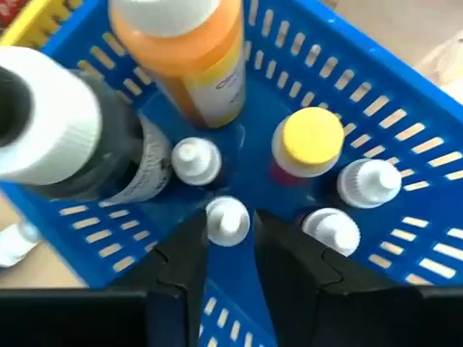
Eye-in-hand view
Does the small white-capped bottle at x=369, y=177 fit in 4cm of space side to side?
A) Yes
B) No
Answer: A
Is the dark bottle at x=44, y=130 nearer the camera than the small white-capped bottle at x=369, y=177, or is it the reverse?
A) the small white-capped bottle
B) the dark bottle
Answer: B
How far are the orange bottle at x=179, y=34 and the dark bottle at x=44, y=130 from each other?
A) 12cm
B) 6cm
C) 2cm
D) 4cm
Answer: D
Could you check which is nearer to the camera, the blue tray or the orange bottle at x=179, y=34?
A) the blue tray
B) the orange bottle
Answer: B
